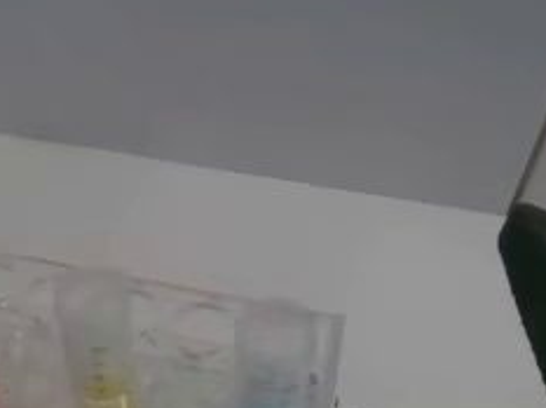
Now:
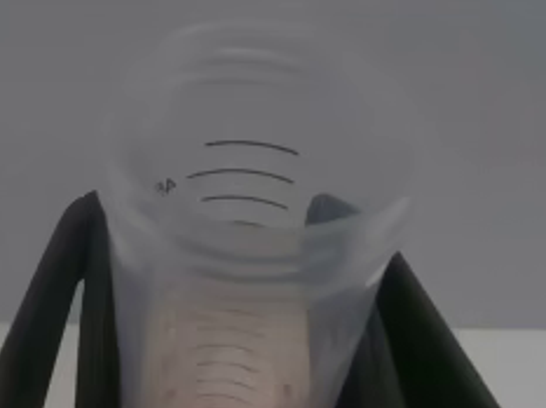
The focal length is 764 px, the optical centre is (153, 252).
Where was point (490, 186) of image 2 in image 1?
[334, 73]
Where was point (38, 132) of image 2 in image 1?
out of view
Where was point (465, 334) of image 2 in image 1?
[314, 195]
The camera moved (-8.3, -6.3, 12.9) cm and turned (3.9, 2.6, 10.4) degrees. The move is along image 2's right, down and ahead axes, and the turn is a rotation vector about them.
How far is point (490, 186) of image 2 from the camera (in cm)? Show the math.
Same point in image 1: (334, 73)
Lens distortion: small
With the camera's turn undone = (334, 73) rotated by (-3.9, -2.6, -10.4) degrees = (266, 102)
Shift in x = 266 - 490 = -224 px
Pixels from centre = 266 - 153 = 113 px
Depth = (focal length × move right - pixels from centre × move ahead) / shift = (764 × (-8.3) - 113 × 12.9) / (-224) = (-6341.2 - 1457.7) / (-224) = -7798.9 / (-224) = 34.8 cm
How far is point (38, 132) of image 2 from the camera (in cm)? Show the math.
Same point in image 1: out of view, so can't triangulate
Depth ≈ 35.6 cm
